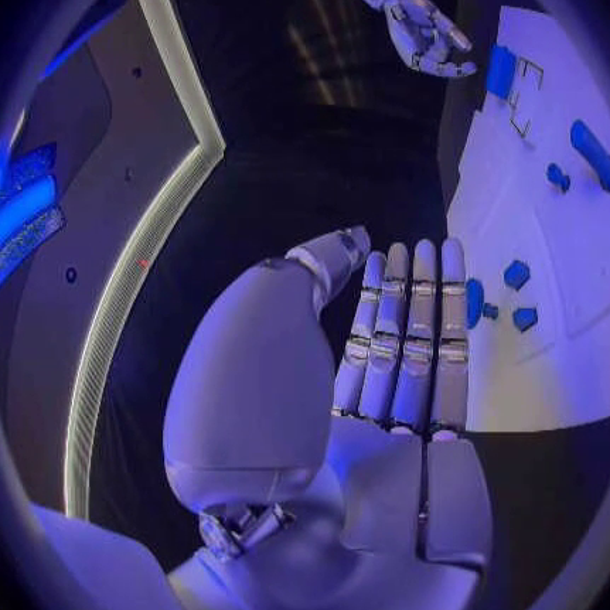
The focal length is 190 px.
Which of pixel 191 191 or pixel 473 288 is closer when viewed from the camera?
pixel 473 288

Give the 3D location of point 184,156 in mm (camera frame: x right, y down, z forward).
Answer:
(-1142, -1099, 1385)

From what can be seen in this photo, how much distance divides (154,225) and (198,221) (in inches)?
18.16

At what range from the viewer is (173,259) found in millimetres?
1257

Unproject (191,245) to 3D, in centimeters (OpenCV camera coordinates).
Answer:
(-82.2, -34.0, 122.6)

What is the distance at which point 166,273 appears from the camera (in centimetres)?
123.7

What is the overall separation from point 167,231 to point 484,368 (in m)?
1.95

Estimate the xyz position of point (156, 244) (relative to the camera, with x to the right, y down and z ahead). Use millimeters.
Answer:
(-1271, -408, 1323)

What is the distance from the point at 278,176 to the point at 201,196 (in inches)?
30.22

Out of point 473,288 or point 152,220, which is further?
point 152,220

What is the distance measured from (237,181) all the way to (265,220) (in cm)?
51.7

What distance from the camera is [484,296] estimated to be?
0.18 metres

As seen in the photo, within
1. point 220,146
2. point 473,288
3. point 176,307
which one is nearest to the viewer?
point 473,288

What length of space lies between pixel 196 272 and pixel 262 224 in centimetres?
50.9

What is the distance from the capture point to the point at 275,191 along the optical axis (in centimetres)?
110.1

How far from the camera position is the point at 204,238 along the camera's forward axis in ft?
3.93

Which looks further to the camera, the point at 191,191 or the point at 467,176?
the point at 191,191

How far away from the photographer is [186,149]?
1.38 metres

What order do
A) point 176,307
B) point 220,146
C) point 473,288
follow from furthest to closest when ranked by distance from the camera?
1. point 220,146
2. point 176,307
3. point 473,288

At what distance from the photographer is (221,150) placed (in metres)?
1.59

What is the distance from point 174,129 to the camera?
48.91 inches

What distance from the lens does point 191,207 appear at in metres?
1.41

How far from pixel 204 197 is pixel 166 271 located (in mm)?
572
